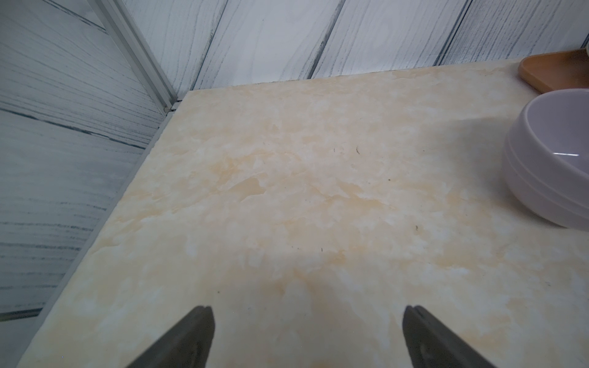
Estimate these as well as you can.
From the fingertips, the distance to the bowl at (x=544, y=162) comes to 18.2 centimetres.
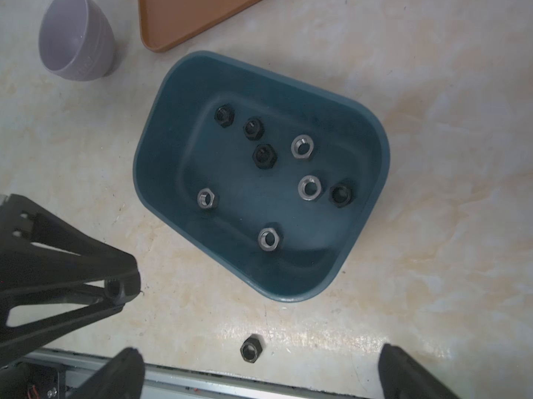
From the fingertips, the distance to the silver metal nut at (x=268, y=236) comes to 18.4 centimetres.
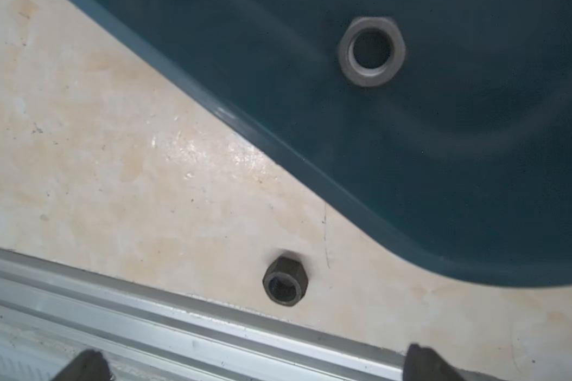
From the fingertips, the distance to the black nut at (x=284, y=281) comes to 10.5 centimetres.
